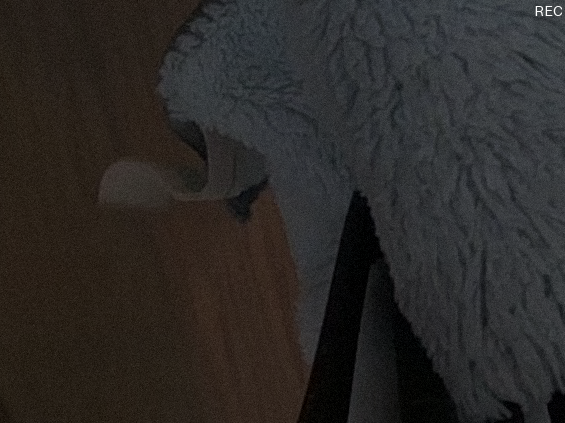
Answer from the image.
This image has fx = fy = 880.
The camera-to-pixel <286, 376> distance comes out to 55.5 centimetres.
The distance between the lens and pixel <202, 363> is 55.1 centimetres.
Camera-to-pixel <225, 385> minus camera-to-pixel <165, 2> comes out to 12.2 centimetres.
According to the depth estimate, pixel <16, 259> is 51.7 centimetres from the camera.
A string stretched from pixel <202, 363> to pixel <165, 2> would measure 22.6 centimetres.
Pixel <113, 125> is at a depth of 47.3 centimetres.
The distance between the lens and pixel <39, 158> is 48.4 centimetres.
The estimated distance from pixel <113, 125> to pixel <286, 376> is 19.2 centimetres.
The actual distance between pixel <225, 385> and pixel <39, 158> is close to 18.4 centimetres.
